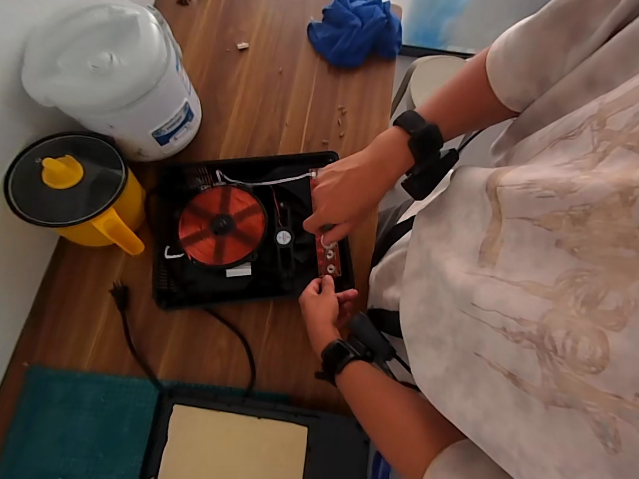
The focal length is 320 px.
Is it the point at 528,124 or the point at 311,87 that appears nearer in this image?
the point at 528,124

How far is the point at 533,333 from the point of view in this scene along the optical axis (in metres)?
0.206

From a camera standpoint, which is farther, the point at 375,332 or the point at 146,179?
the point at 146,179

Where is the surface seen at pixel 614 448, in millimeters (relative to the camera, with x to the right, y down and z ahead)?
(153, 109, 167)

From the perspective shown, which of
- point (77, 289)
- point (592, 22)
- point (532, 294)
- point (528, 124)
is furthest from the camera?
point (77, 289)

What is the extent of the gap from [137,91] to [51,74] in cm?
11.8

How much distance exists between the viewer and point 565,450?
186mm

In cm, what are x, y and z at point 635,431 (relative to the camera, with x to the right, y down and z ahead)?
(15.3, 9.3, 15.6)

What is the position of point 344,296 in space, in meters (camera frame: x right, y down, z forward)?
(0.041, 0.096, 0.538)

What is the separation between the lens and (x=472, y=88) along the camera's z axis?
1.126 ft

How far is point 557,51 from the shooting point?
29.8cm

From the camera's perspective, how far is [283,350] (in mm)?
575

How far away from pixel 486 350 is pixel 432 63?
115.7 centimetres

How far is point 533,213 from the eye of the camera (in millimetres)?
228

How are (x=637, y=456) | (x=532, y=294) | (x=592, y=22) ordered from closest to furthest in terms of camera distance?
1. (x=637, y=456)
2. (x=532, y=294)
3. (x=592, y=22)

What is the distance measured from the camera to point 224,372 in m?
0.562

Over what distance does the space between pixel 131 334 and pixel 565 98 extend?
696mm

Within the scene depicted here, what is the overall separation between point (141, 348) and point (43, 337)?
185mm

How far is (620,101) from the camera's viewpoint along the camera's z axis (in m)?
0.199

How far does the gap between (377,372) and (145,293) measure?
446 millimetres

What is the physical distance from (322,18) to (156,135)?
1.642ft

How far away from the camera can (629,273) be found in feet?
0.573

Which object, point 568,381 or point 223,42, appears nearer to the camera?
point 568,381
